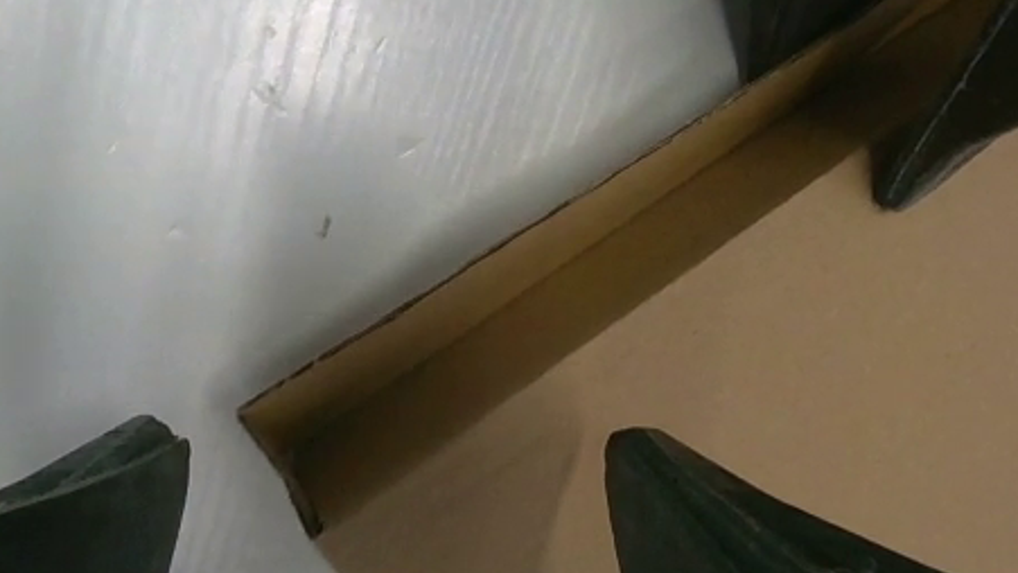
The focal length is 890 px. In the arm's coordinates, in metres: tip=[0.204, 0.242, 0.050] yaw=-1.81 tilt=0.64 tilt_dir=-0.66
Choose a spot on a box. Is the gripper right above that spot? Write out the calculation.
Box: pixel (917, 373)
Spot straight below the gripper: (353, 383)
Error right in the picture: about 0.116 m
Error up in the picture: about 0.000 m
Picture right, in the arm's axes = (cos(yaw), sin(yaw)) = (cos(-1.81), sin(-1.81)) = (-0.237, -0.972)
Picture up, in the arm's axes = (-sin(yaw), cos(yaw)) = (0.972, -0.237)
Move = error right * picture right + error up * picture up = 0.116 * (-0.237, -0.972) + 0.000 * (0.972, -0.237) = (-0.027, -0.113) m
Target = tip + move = (0.204, 0.242) + (-0.027, -0.113) = (0.177, 0.129) m
Length of the move = sqrt((-0.027)^2 + (-0.113)^2) = 0.116 m
Lined up (within 0.02 m)? 0.116 >= 0.02, so no
